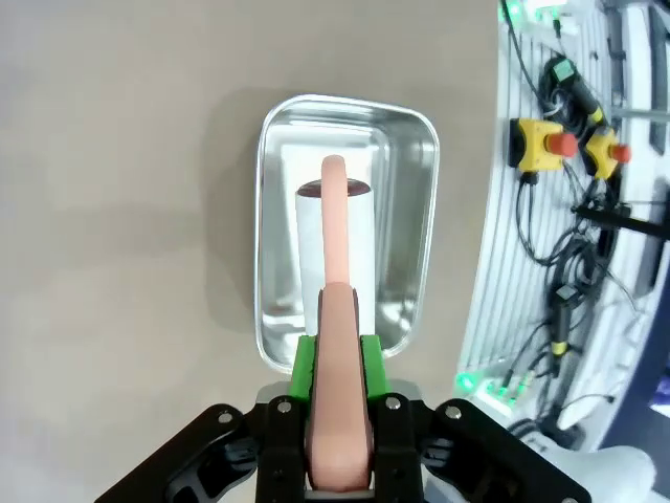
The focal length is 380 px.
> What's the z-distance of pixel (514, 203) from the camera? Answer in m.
0.581 metres
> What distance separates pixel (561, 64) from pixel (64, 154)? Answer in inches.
26.7 inches
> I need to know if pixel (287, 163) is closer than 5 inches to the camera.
no
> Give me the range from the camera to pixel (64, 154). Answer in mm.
207 millimetres
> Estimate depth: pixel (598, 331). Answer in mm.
749 millimetres
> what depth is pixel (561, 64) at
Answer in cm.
49.4 centimetres
